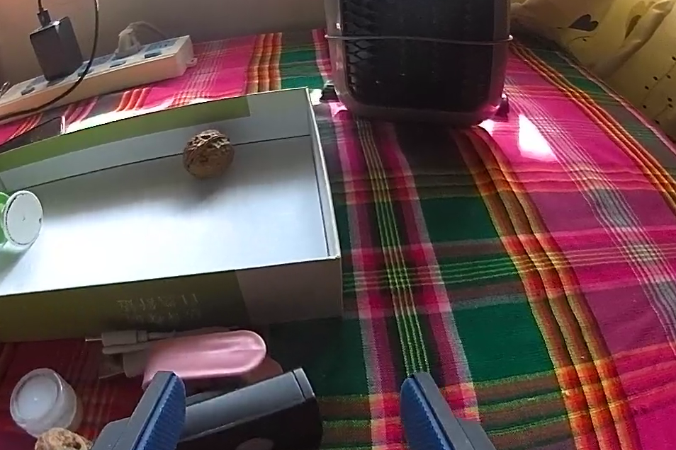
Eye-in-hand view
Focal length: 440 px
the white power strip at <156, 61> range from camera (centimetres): 38.7
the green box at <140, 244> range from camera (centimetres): 22.1
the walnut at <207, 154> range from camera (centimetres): 23.8
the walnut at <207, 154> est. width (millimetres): 30
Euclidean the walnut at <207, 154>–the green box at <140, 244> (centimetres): 6.3
